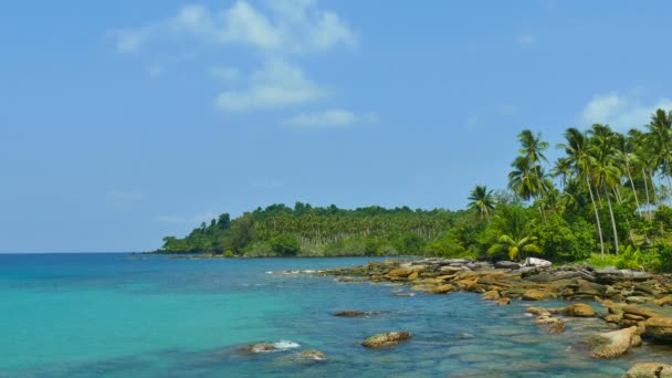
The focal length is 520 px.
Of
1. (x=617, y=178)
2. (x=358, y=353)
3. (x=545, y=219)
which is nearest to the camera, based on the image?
(x=358, y=353)

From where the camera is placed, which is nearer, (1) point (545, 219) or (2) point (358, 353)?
(2) point (358, 353)

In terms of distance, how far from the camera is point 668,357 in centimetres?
1839

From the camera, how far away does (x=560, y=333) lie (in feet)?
78.8

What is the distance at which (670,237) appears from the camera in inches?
2557

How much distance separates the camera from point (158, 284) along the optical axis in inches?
2657

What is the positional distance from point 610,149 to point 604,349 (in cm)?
4623

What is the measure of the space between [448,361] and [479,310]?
625 inches

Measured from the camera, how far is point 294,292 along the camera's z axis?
165ft

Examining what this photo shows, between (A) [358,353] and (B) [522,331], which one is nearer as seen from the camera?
(A) [358,353]

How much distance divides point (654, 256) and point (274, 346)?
44633 millimetres

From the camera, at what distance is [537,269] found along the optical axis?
183 feet

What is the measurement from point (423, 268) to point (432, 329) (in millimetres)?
41235

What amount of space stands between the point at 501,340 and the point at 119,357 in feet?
54.2

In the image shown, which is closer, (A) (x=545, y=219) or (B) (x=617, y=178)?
(B) (x=617, y=178)

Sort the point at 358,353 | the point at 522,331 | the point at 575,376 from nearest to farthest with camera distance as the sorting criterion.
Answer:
the point at 575,376 → the point at 358,353 → the point at 522,331

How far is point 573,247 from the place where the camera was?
61.9 metres

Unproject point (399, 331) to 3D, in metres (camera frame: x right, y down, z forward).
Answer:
(3.24, 7.25, 26.59)

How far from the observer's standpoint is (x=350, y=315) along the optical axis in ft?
105

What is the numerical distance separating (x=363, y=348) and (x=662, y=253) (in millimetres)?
40498

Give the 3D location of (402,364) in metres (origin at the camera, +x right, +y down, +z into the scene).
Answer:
(2.44, 6.40, 19.05)

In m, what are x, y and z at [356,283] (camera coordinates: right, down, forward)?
(2.35, 10.85, 59.81)

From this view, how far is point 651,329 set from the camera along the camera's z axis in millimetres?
20859
